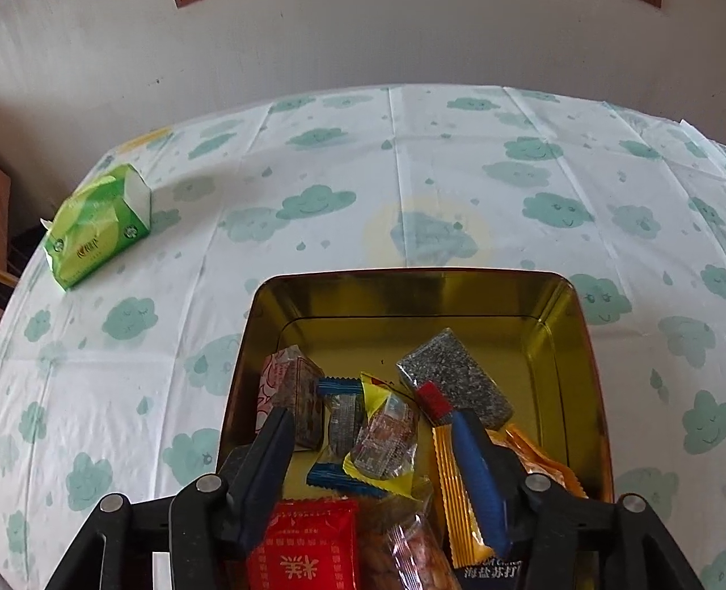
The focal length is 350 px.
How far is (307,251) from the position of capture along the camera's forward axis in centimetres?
26.7

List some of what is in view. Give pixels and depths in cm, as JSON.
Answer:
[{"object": "dark red toffee tin", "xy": [590, 371], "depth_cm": 13.7}, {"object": "green tissue pack", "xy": [97, 223], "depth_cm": 27.9}, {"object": "yellow-wrapped snack", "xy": [384, 434], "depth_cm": 14.6}]

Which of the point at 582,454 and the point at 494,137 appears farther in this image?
the point at 494,137

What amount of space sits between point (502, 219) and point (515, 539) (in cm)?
24.8

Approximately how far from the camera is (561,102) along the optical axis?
389 mm

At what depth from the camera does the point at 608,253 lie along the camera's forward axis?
23.3 cm

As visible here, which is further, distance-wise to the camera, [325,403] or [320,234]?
[320,234]

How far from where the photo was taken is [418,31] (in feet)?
2.708

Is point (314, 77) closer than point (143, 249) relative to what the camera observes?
No

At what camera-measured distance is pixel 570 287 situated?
6.33 inches

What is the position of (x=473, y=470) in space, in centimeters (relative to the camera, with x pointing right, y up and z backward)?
(3.1, -4.9, -8.6)

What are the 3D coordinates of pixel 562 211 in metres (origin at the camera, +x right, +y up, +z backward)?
(0.171, 0.076, -0.262)

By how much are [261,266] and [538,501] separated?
0.245m

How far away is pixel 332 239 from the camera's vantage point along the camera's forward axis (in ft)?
0.888

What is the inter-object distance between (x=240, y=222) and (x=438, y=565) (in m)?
0.298

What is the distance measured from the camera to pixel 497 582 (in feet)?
0.371

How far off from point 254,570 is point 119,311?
254 mm

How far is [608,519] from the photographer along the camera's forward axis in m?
0.055
